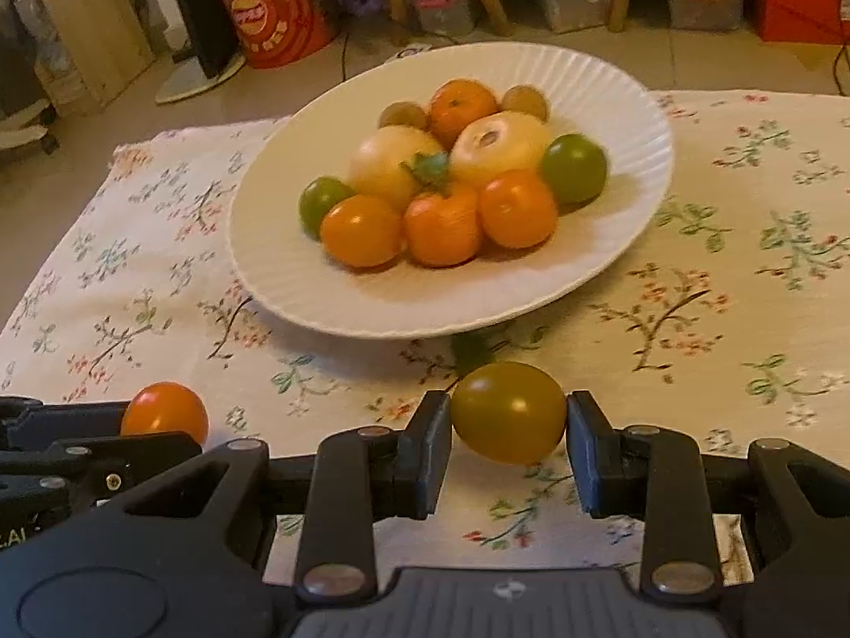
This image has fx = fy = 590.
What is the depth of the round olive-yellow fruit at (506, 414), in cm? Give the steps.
Real size ≈ 2.5 cm
Edges: (504, 463), (510, 361)
Size in the image = √((510 − 504)² + (463 − 361)²) = 102 px
Distance = focal length × real size / size in the image = 590 × 2.5 / 102 = 14.5 cm
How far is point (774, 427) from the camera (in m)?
0.19
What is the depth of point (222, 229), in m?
0.32
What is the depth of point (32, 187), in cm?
120.6
